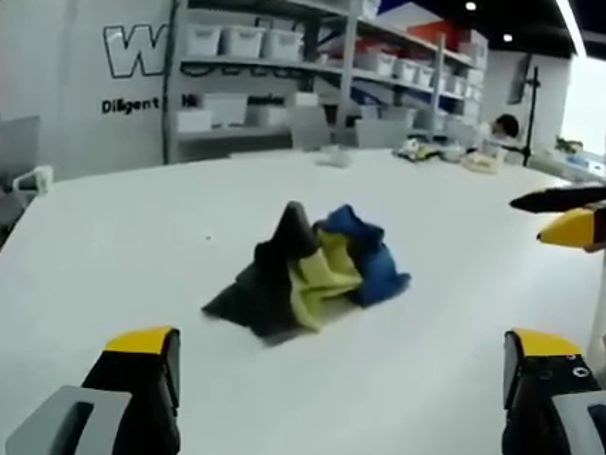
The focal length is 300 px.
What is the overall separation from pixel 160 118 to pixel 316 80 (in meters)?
1.652

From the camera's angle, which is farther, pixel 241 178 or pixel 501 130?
pixel 501 130

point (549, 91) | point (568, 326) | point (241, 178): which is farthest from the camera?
point (549, 91)

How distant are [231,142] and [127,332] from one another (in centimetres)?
253.0

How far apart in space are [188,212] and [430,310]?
0.524 meters

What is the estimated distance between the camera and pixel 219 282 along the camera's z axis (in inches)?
16.85

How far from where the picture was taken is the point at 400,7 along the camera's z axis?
3.174m

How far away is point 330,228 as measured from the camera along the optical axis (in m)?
0.388

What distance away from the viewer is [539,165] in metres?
2.261

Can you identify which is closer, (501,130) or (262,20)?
(501,130)

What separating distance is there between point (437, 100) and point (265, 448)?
3868mm

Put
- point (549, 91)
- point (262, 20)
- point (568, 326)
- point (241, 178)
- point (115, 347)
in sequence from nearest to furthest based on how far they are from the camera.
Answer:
1. point (115, 347)
2. point (568, 326)
3. point (241, 178)
4. point (262, 20)
5. point (549, 91)

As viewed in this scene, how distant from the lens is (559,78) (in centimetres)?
350.8

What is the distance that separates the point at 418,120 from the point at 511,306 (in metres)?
3.620

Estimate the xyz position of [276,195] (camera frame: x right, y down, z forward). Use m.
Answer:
(-0.069, -0.082, 0.782)

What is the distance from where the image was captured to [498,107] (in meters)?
4.540

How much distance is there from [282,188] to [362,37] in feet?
10.217

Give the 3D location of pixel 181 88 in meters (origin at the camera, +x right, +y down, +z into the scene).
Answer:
(-1.097, -1.169, 2.290)

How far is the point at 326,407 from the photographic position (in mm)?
253

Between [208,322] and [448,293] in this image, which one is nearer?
[208,322]

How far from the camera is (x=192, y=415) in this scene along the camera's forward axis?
23.1 cm

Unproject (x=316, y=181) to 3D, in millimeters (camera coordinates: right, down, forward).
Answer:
(41, -142, 920)

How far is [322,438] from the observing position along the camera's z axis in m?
0.221
